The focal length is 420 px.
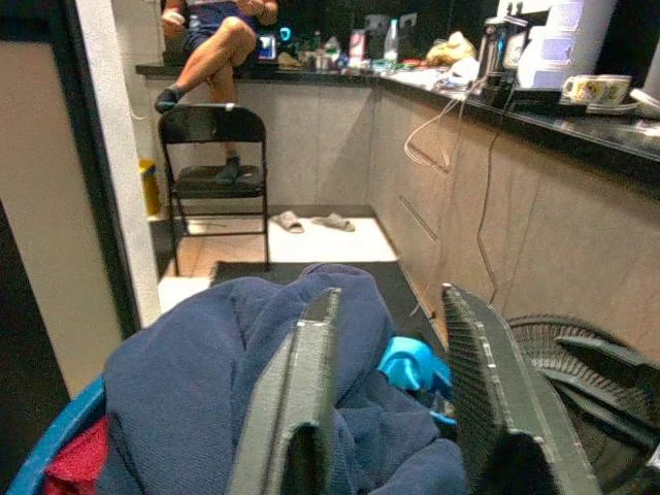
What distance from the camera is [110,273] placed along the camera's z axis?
3.368ft

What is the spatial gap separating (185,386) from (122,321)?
1.006 m

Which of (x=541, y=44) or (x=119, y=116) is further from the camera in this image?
(x=541, y=44)

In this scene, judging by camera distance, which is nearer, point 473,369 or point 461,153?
point 473,369

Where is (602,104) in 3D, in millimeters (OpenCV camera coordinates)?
(741, -391, 1157)

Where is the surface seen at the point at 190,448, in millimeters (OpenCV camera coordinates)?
(-65, 91, 190)

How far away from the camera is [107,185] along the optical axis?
952mm

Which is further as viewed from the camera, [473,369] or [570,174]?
[570,174]

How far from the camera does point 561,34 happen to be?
1339mm

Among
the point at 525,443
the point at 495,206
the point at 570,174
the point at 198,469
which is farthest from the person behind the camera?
the point at 495,206

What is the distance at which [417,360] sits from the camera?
32.1 centimetres

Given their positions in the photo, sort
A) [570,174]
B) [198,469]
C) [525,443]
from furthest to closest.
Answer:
[570,174]
[198,469]
[525,443]

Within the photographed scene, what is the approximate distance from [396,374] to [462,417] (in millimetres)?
237

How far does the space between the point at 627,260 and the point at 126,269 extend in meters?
1.077

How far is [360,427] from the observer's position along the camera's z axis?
0.221 m

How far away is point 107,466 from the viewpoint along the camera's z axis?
0.206 meters

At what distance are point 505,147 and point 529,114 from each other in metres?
0.093

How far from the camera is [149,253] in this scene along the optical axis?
1.209 m

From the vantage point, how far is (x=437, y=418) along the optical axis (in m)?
0.294

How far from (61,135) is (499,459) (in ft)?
3.208

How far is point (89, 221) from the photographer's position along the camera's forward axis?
93.1cm

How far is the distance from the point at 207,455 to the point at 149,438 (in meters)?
0.032

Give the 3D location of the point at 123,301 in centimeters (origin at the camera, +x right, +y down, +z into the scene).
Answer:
(-54.0, 14.1, 107.8)
